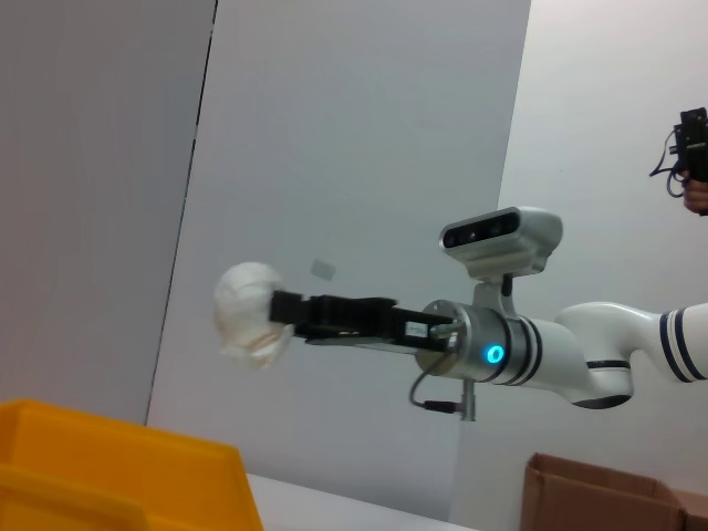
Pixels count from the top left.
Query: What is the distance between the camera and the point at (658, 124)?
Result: 2.238 m
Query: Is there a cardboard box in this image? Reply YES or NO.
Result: YES
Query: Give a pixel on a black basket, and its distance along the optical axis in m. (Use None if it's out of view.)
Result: None
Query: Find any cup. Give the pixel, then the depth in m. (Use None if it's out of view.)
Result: None
